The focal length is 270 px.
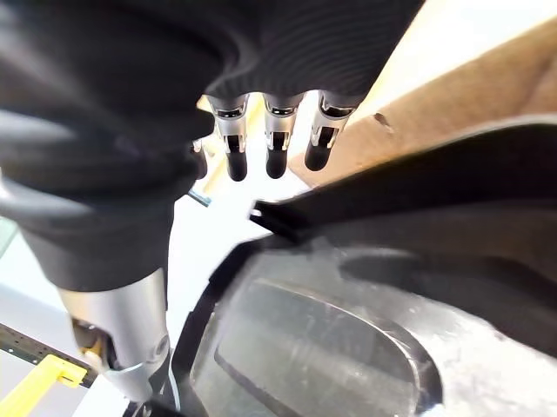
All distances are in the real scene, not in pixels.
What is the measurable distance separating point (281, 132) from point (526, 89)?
11.3cm

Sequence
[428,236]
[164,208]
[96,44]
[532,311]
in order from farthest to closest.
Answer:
[428,236] → [532,311] → [164,208] → [96,44]

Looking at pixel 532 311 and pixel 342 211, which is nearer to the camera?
pixel 532 311

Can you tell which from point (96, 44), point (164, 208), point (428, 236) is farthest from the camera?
point (428, 236)

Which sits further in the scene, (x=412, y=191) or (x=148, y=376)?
(x=412, y=191)

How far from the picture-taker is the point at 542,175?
0.337 ft

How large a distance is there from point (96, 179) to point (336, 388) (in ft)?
0.45

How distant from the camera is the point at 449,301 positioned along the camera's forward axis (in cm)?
11.5

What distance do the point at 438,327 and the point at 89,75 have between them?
13.8cm

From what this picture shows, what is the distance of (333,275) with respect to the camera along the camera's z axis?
174 millimetres

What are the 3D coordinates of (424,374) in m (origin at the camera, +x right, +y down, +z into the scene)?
(0.062, 0.060, 0.107)

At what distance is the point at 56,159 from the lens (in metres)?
0.05

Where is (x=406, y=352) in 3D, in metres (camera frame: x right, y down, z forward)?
(0.060, 0.055, 0.116)

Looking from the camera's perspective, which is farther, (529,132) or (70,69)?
(529,132)

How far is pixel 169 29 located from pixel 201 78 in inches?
0.41

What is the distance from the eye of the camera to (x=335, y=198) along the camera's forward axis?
17.7cm

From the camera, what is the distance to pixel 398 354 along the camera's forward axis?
0.12 metres

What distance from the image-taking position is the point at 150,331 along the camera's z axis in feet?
0.28

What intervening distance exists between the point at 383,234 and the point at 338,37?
4.91 inches

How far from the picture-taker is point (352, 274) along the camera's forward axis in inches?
6.43

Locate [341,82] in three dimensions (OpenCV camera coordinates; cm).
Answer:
(2.1, -3.9, 7.7)

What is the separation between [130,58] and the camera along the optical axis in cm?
4.2

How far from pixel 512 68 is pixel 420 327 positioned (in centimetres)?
12.2
